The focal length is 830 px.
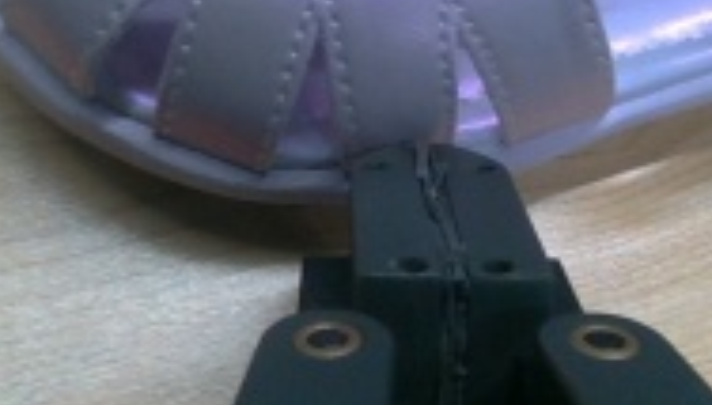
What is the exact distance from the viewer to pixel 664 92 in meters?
0.126

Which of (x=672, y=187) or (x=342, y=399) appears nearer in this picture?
(x=342, y=399)

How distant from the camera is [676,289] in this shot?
0.431 ft

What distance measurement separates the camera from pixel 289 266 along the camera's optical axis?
4.64 inches

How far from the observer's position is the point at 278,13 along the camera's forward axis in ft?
0.325

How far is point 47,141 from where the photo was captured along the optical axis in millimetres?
117

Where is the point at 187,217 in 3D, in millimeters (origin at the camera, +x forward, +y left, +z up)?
(117, 24, -2)

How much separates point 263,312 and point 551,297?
1.89 inches

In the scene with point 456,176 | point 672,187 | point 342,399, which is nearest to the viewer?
point 342,399

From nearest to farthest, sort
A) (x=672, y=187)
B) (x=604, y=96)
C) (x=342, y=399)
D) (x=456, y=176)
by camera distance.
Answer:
1. (x=342, y=399)
2. (x=456, y=176)
3. (x=604, y=96)
4. (x=672, y=187)

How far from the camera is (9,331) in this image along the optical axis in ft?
0.345

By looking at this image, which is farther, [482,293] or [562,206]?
[562,206]

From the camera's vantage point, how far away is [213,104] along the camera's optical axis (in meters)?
0.103

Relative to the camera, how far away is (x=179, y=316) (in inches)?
4.38

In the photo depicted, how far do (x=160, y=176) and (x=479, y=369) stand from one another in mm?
59

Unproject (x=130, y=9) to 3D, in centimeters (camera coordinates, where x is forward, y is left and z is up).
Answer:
(9.8, 2.7, 2.3)

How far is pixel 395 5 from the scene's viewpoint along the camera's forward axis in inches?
4.00

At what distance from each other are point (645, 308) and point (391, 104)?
60mm

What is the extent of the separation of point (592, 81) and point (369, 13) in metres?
0.034

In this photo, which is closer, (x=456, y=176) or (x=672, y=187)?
(x=456, y=176)

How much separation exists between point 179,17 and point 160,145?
1.8 centimetres

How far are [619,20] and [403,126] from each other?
49 mm

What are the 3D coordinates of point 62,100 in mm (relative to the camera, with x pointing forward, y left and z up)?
(106, 38, 13)
